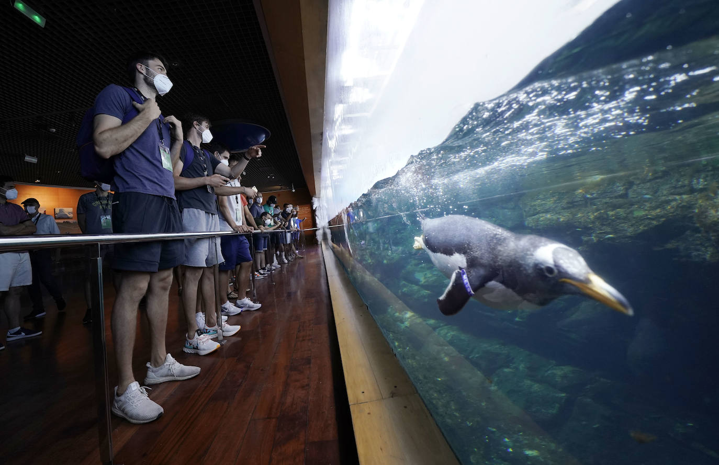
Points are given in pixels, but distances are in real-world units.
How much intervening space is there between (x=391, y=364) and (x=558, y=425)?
1.01 m

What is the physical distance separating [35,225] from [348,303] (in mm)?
3484

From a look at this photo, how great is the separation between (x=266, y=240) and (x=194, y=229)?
3.08 meters

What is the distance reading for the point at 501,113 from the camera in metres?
0.55

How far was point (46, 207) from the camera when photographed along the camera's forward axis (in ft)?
36.0

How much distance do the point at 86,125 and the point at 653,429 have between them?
1.89 meters

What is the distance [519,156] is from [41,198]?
15890 mm

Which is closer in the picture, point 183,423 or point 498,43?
point 498,43

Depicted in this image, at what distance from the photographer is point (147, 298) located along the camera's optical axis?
146cm

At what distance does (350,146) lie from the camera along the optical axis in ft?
7.27

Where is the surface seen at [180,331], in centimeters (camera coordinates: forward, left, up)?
(240, 147, -81)

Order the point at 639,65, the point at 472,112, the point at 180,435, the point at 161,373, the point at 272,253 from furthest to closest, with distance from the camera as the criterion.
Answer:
1. the point at 272,253
2. the point at 161,373
3. the point at 180,435
4. the point at 472,112
5. the point at 639,65

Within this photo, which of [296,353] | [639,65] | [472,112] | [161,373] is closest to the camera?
[639,65]

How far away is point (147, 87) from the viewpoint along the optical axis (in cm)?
149

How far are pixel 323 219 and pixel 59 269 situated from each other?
8177 millimetres

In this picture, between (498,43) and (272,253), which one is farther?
(272,253)

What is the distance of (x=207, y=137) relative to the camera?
227cm

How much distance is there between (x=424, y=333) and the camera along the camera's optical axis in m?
1.08

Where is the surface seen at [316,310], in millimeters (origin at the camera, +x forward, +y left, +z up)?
(2768, 403, -742)

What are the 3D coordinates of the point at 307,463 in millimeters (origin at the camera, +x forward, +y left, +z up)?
(955, 170, -752)

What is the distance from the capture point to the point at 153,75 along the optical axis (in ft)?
4.85

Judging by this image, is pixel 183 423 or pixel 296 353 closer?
pixel 183 423

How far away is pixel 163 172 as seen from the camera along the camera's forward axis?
1427 millimetres
